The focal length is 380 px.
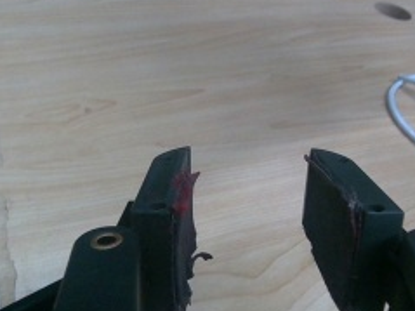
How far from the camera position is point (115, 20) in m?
0.370

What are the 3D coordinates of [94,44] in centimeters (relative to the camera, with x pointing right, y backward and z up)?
(-9.8, -33.4, 9.7)

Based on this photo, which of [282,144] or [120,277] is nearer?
[120,277]

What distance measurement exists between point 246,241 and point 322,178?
13.0 cm

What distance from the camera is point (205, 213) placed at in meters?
0.225

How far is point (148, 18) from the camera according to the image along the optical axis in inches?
15.00

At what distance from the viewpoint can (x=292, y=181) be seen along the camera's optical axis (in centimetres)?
25.3

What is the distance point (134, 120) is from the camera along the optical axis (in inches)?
10.74

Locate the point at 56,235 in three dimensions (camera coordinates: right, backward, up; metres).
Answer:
(-0.081, -0.201, -0.043)

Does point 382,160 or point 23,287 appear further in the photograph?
point 382,160

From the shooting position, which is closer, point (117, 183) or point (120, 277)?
point (120, 277)

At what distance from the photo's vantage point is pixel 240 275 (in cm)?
20.0

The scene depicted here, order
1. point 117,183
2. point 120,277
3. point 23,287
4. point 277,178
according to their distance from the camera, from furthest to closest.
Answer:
point 277,178 → point 117,183 → point 23,287 → point 120,277

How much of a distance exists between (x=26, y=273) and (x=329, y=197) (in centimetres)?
15.9

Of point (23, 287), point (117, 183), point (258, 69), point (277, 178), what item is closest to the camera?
point (23, 287)

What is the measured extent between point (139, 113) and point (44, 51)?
108mm

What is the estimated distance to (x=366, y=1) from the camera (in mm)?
505

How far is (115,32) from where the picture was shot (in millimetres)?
353

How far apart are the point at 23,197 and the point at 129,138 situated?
0.077 m

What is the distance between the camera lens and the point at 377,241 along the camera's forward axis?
2.94 inches

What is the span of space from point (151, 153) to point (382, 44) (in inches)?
12.24

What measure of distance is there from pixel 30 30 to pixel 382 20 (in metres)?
0.400

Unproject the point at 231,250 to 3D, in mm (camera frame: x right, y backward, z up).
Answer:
(14, -210, -54)
